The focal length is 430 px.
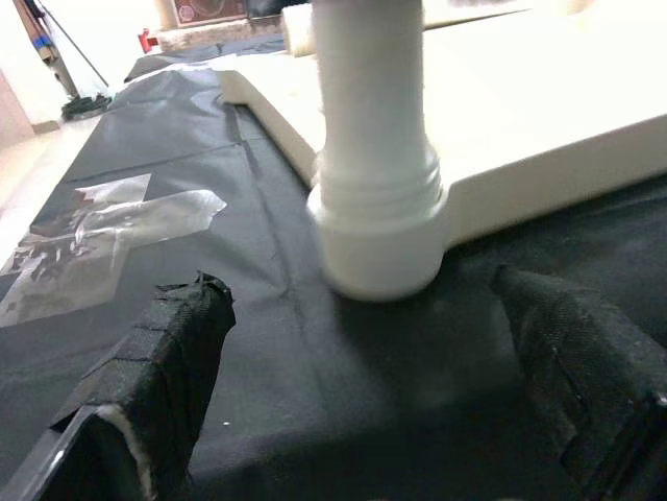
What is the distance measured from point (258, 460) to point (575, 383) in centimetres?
10.4

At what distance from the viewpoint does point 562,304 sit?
0.076 metres

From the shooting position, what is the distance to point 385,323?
168 millimetres

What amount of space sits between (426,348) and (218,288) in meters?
0.089

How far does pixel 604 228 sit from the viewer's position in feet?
0.638

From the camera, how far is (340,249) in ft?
0.543

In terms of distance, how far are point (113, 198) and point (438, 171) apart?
0.824 feet

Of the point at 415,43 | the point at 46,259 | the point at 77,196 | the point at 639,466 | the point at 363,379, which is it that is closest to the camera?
the point at 639,466

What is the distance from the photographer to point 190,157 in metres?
0.355

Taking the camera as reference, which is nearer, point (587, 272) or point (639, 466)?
point (639, 466)

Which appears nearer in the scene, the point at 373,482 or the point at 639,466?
the point at 639,466

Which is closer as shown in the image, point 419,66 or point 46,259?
point 419,66

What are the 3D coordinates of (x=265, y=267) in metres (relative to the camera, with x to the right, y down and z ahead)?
(-0.035, 0.008, 0.215)

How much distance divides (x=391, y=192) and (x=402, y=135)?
0.065 ft

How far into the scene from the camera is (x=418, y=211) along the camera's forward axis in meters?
0.152

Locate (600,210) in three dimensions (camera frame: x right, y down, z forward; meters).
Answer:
(0.130, -0.021, 0.206)

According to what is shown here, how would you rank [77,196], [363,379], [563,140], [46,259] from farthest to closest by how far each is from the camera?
[77,196] > [46,259] > [563,140] > [363,379]

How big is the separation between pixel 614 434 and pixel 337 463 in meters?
0.094

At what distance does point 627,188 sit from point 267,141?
25.9 cm

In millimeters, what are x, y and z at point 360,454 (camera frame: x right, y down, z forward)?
(8, 66, 138)

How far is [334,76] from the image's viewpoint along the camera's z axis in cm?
12.3

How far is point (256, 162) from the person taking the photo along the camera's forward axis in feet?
1.072

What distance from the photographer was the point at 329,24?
0.379 ft
